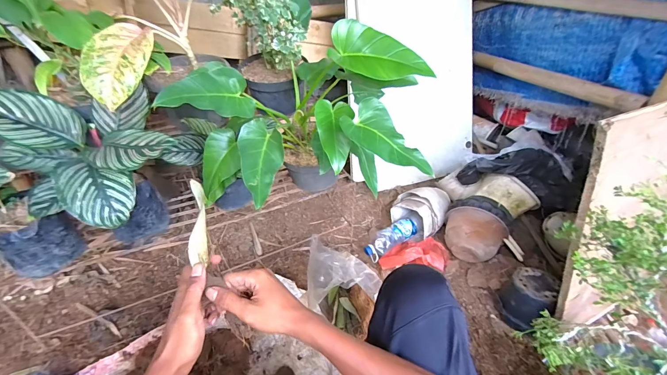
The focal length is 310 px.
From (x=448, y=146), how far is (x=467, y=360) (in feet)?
4.452

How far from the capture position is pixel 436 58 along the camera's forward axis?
149.4 cm

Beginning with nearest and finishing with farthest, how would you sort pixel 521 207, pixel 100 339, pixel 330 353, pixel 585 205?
pixel 330 353 → pixel 585 205 → pixel 100 339 → pixel 521 207

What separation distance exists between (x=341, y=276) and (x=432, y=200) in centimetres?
52.6

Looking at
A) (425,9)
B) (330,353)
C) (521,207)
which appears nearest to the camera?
(330,353)

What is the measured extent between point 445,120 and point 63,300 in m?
1.739

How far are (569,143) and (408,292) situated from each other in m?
1.367

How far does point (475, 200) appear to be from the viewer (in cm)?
119.7

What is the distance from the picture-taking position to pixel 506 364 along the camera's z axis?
33.22 inches

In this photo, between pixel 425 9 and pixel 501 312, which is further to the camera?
pixel 425 9

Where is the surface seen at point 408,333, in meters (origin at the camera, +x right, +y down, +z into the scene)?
(0.099, 0.193, 0.417)

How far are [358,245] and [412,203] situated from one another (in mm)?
271

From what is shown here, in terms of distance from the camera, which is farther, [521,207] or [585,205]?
[521,207]

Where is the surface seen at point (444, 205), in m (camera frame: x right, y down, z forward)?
(0.446, 0.072, 1.261)

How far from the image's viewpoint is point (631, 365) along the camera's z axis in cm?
53.8

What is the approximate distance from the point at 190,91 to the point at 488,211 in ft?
3.341

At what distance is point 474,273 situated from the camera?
1.101 metres

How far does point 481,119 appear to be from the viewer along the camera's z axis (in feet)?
5.956

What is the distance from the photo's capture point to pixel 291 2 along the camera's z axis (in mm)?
820

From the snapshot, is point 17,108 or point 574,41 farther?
point 574,41

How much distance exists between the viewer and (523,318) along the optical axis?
0.886 metres

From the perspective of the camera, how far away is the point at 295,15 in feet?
2.700

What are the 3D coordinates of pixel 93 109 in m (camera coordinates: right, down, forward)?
(-0.596, -0.193, 0.780)
